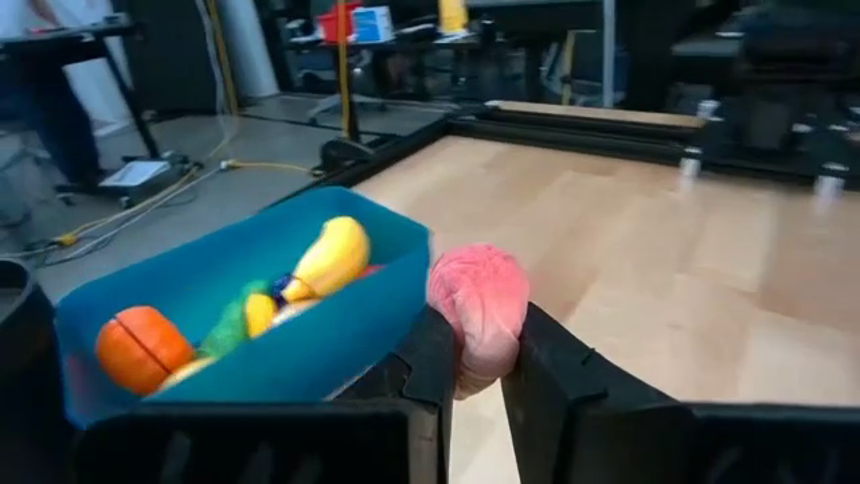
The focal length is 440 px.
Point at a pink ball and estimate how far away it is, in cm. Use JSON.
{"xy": [479, 280], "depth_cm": 8.9}
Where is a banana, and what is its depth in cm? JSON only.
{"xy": [332, 262], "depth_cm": 26.8}
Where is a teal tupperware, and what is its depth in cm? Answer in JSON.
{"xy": [290, 367], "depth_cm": 21.8}
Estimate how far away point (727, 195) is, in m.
0.387
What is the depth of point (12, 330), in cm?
17.9
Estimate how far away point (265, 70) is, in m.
4.709
